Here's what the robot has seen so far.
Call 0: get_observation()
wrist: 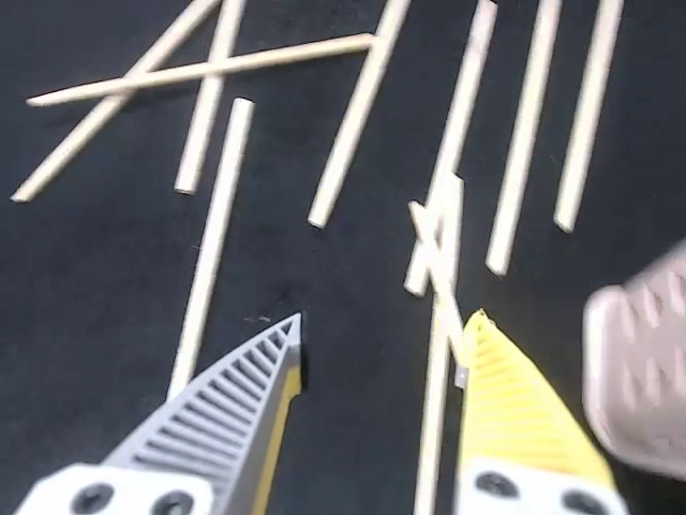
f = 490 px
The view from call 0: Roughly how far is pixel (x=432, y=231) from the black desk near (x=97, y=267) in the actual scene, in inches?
6.4 in or so.
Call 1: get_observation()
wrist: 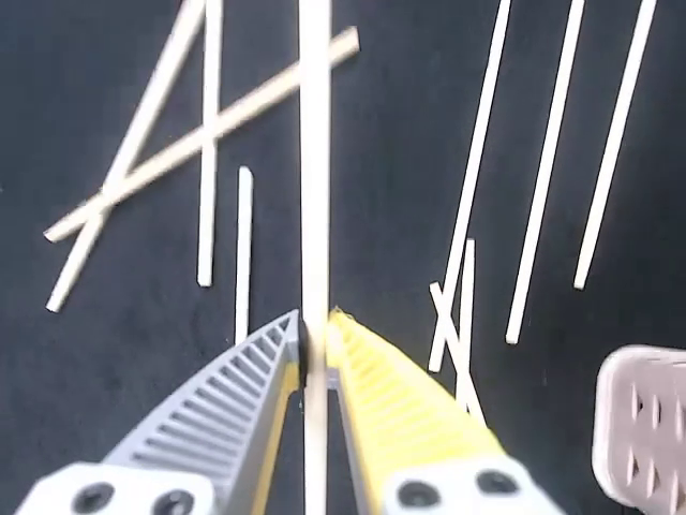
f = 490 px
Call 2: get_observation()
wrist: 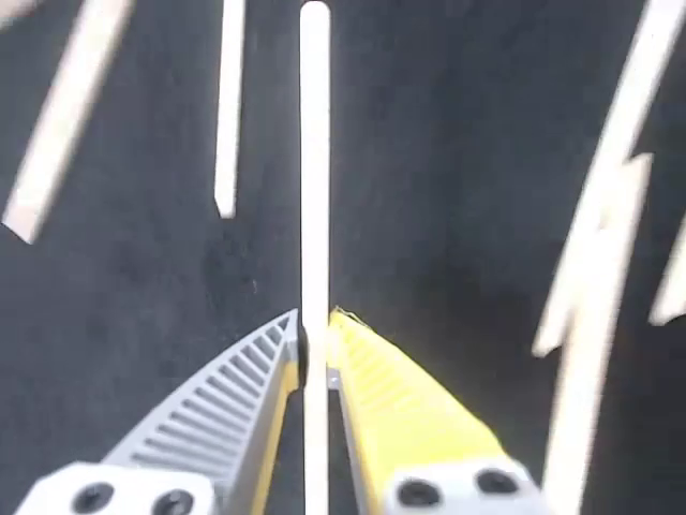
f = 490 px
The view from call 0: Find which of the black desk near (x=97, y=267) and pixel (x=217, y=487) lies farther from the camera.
the black desk near (x=97, y=267)
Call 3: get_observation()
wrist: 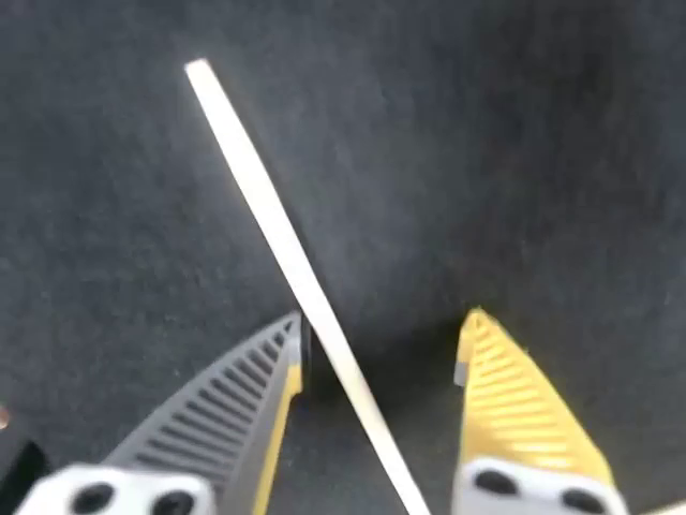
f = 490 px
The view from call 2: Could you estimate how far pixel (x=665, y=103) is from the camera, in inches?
Roughly 6.3 in.
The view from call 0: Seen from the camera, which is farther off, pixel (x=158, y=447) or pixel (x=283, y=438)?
Pixel (x=283, y=438), by depth.
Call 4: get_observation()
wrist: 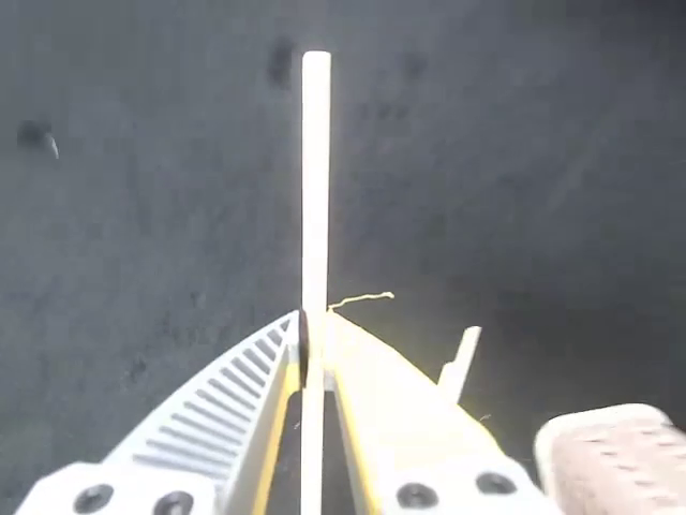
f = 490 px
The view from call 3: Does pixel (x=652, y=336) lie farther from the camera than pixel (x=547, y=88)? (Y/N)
Y.
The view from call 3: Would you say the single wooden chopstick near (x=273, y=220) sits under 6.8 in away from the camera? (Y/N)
Y.
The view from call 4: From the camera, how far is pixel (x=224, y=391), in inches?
About 4.0 in from the camera.
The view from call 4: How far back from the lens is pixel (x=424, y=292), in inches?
Approximately 11.4 in.
